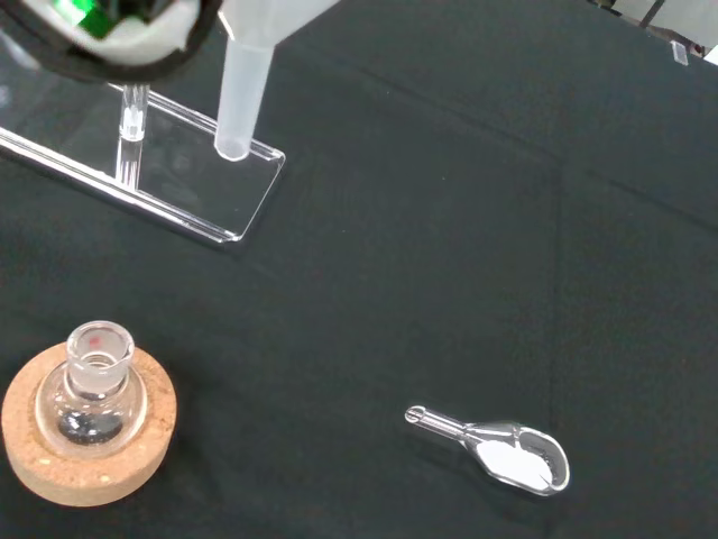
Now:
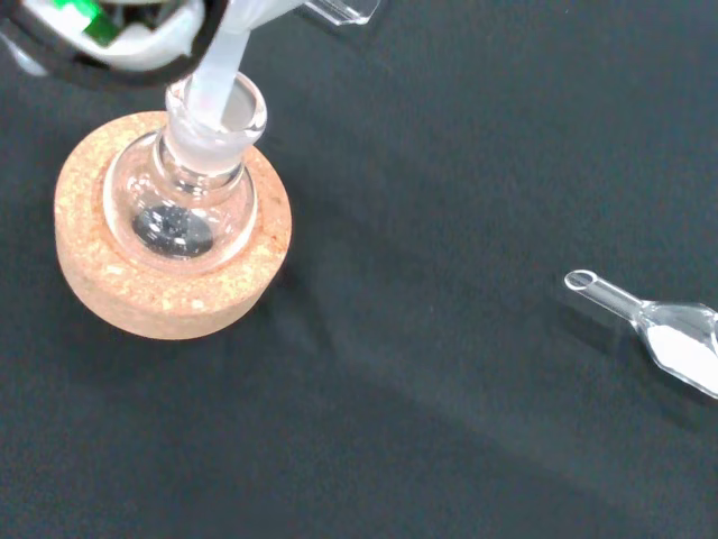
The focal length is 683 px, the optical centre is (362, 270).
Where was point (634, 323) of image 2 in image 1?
[463, 443]
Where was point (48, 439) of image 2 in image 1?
out of view
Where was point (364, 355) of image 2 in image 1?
[245, 497]
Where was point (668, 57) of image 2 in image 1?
[492, 222]
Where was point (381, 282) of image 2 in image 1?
[259, 437]
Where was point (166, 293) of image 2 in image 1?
[82, 473]
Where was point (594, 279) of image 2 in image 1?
[424, 412]
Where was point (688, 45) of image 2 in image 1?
[510, 209]
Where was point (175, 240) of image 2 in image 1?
[89, 433]
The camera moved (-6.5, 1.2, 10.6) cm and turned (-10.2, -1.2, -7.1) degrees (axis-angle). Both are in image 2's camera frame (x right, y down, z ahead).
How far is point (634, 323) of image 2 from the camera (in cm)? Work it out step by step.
In image 1: (463, 443)
Lens distortion: small
With the camera's turn undone = (463, 443) rotated by (10.2, 1.2, 7.1) degrees = (460, 330)
Disparity in x = 460 − 634 = -174 px
Pixels from centre = 460 − 362 = 98 px
Depth = (focal length × move right − pixels from centre × move ahead) ÷ disparity = (683 × (-6.5) − 98 × 10.6) ÷ (-174) = (-4439.5 − 1038.8) ÷ (-174) = -5478.3 ÷ (-174) = 31.5 cm
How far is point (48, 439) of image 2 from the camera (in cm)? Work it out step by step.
In image 1: out of view, so can't triangulate
Depth ≈ 22.1 cm
